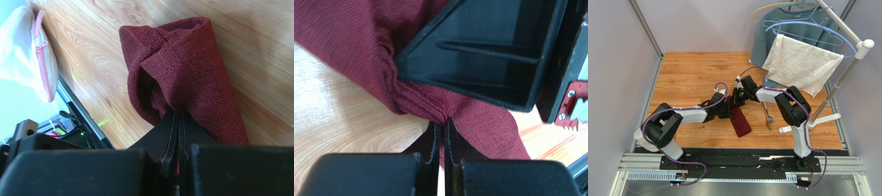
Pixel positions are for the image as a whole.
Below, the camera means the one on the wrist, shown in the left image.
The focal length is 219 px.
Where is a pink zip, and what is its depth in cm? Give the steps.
Pixel: (43, 66)
Opposite edges: (41, 42), (45, 92)
Span in the image = sqrt((45 - 41)^2 + (92 - 42)^2) = 50 px
Actual span ≈ 9.0 cm
Distance = focal length * actual span / span in the image = 219 * 9.0 / 50 = 39.4 cm
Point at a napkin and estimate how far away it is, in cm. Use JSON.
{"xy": [188, 64], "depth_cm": 10.2}
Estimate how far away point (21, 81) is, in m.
0.429
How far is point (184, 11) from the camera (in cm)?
12.8
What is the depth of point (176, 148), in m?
0.080
